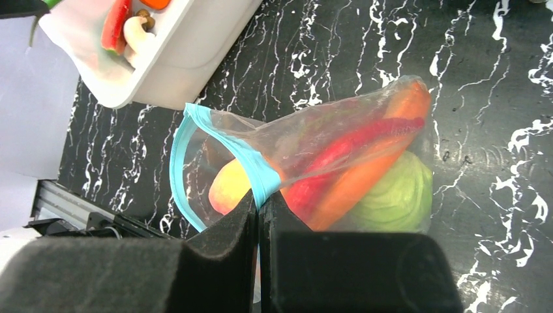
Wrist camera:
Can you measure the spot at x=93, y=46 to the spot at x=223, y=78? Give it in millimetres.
255 mm
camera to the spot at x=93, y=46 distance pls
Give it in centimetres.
51.5 cm
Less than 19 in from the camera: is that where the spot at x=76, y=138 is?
nope
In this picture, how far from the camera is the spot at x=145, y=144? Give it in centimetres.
55.9 cm
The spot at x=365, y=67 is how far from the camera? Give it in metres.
0.387 m
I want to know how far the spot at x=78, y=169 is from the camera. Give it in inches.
25.5 in
